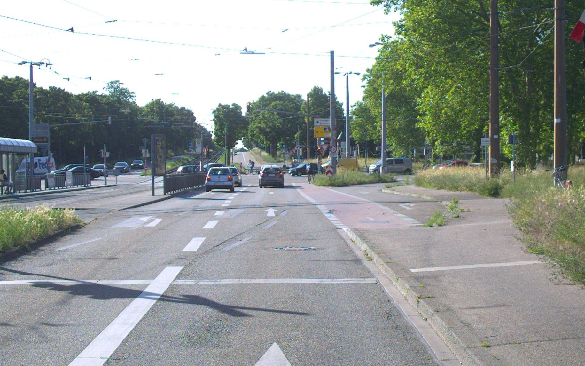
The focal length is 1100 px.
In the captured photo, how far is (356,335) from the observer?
969 cm

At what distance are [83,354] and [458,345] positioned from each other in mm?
3024

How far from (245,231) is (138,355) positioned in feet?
48.8

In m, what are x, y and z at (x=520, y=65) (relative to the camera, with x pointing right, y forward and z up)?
(11.53, 55.38, 5.92)

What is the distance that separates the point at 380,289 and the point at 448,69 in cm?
4238

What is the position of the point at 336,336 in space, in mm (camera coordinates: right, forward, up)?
(385, 9662, -1340)

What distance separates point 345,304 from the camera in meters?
11.7

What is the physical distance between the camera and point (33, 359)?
8475 millimetres

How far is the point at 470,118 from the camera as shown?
197 ft

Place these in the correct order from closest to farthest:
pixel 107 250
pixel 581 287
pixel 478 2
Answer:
pixel 581 287, pixel 107 250, pixel 478 2

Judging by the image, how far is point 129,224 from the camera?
1017 inches

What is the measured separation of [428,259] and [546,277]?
3.18 metres

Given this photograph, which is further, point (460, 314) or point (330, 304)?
point (330, 304)

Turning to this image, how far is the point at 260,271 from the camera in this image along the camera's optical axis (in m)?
15.0

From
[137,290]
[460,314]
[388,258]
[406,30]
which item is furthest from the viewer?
[406,30]

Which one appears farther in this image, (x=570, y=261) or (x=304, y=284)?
(x=304, y=284)

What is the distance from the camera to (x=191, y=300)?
474 inches

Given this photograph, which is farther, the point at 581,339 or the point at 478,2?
the point at 478,2

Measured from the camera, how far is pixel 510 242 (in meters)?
17.2

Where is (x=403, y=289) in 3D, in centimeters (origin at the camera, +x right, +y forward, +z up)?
(132, 1294, -124)

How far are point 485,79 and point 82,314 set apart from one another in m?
47.0

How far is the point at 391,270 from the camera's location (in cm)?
1514

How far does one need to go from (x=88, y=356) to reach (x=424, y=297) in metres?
4.17
